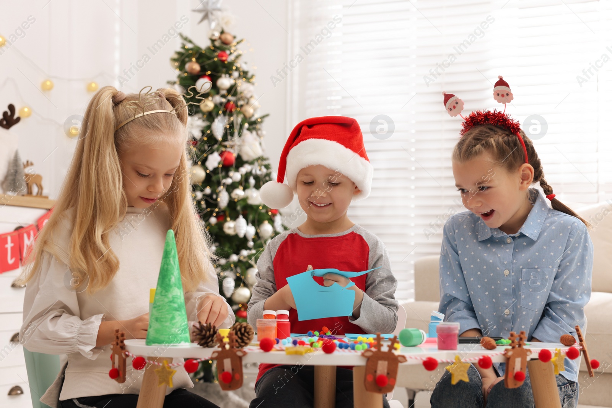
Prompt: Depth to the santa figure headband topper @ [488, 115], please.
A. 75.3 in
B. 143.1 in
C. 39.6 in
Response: A. 75.3 in

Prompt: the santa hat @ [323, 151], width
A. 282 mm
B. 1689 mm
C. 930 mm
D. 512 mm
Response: A. 282 mm

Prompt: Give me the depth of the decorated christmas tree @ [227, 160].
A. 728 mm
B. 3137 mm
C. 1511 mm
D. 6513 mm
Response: B. 3137 mm

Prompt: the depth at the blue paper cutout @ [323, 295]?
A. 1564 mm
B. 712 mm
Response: A. 1564 mm

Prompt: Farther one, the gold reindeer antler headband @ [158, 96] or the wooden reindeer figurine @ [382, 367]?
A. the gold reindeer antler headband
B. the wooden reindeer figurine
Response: A. the gold reindeer antler headband

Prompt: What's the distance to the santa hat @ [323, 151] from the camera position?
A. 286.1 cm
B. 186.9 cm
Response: B. 186.9 cm

